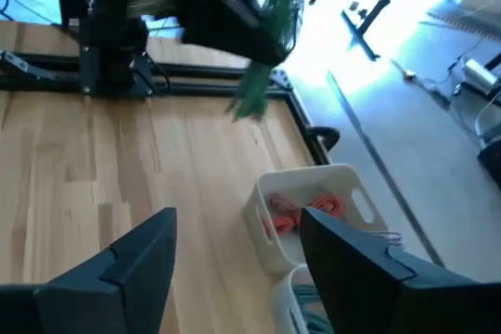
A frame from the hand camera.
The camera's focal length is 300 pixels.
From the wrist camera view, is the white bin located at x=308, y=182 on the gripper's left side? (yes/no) no
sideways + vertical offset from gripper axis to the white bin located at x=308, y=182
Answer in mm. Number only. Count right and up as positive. [147, -147]
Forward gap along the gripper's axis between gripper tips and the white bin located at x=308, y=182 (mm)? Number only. 372
